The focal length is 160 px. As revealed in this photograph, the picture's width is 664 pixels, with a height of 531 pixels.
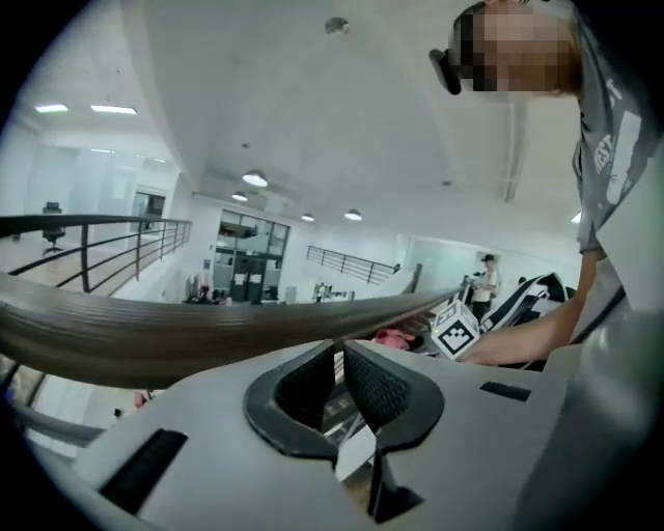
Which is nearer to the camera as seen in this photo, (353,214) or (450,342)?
(450,342)

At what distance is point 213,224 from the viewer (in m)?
5.762

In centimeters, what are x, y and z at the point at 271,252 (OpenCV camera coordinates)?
(-366.5, -65.0, 819.4)

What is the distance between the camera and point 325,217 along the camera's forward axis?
7.549 meters

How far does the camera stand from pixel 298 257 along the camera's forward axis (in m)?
8.878

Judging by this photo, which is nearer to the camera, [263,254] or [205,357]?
[205,357]

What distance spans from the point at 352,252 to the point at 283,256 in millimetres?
3970

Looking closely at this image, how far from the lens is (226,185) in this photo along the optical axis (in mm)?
5559

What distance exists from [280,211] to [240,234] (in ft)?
8.884

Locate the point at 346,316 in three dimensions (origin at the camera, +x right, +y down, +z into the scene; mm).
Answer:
(12, 84, 245)

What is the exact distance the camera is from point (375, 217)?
18.727 feet

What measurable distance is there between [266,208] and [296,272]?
4.218 metres

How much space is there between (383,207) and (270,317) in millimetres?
5878

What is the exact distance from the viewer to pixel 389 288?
3692mm

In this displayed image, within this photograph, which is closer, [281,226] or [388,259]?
[388,259]

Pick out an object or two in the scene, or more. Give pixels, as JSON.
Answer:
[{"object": "handrail", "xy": [188, 338]}, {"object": "cloth", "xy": [392, 338]}]

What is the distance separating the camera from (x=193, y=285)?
5418mm

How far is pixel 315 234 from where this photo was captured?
8661 millimetres
